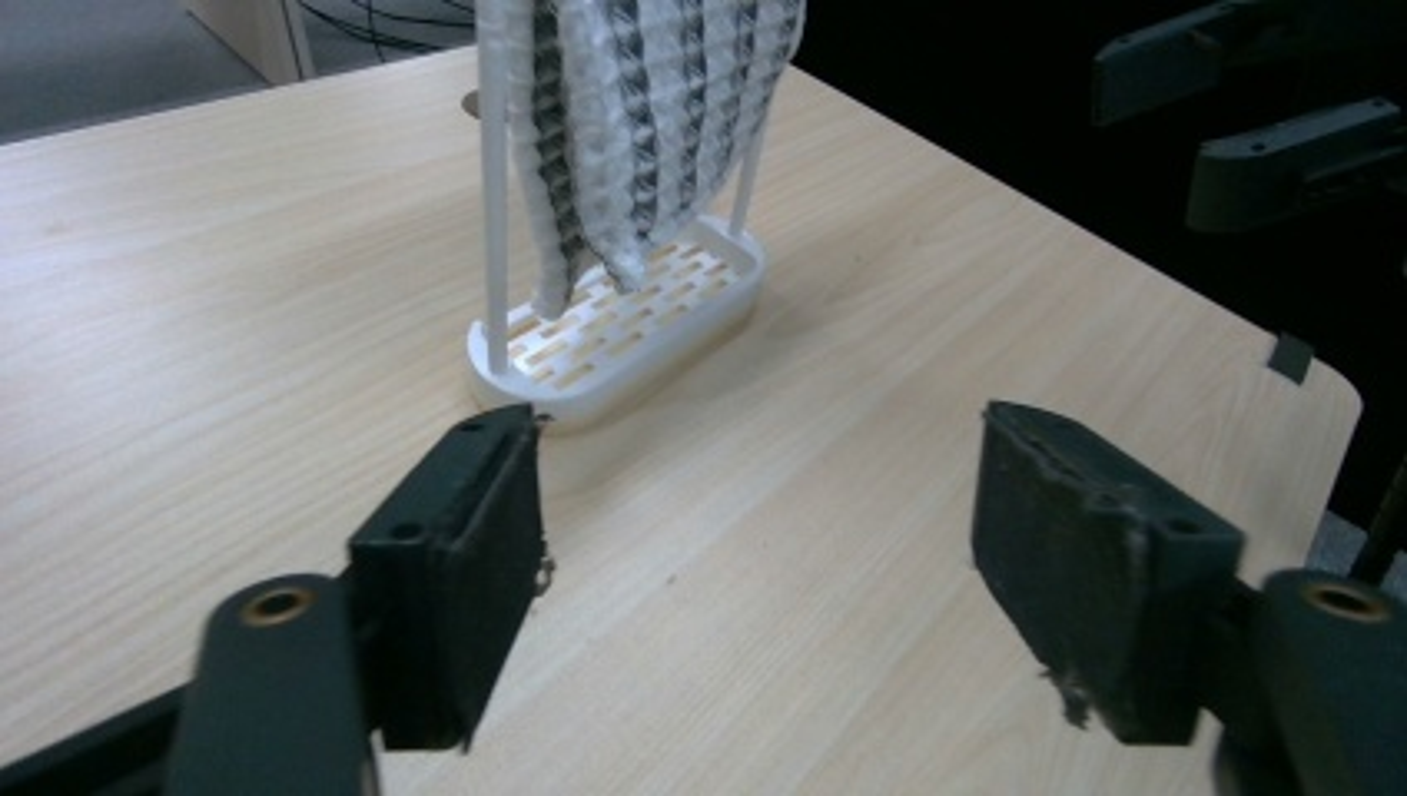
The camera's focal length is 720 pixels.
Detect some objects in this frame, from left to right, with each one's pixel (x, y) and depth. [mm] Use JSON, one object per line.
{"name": "white towel rack", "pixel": [582, 366], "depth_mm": 321}
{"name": "gray patterned towel", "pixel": [628, 117], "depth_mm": 212}

